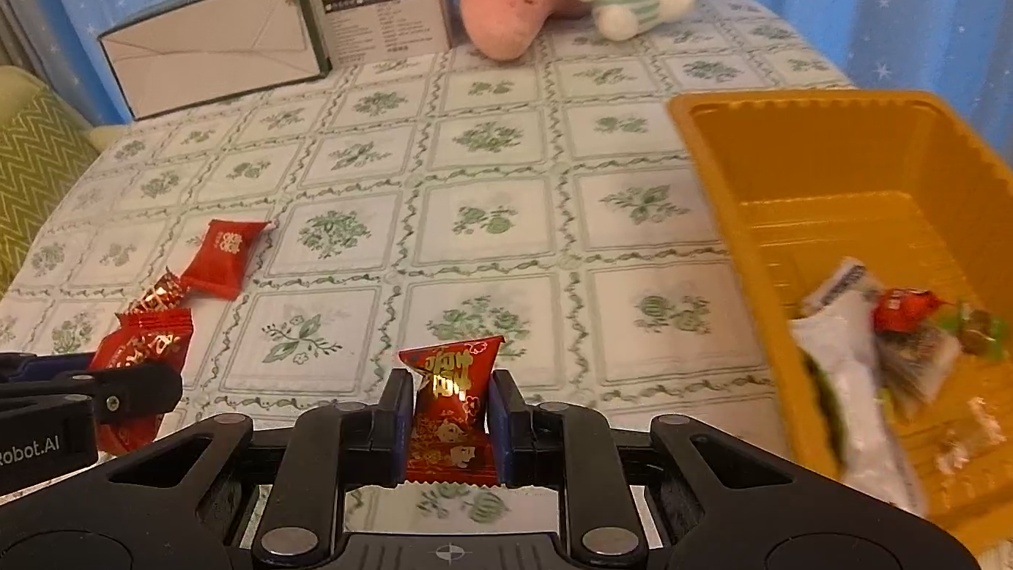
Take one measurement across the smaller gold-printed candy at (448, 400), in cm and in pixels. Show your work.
True size ≈ 3.7 cm
Edge pixels: (446, 483), (451, 344)
Size in the image = √((451 − 446)² + (483 − 344)²) = 139 px
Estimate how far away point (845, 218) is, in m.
0.28
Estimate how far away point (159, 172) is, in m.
0.48
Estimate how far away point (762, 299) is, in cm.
18.1
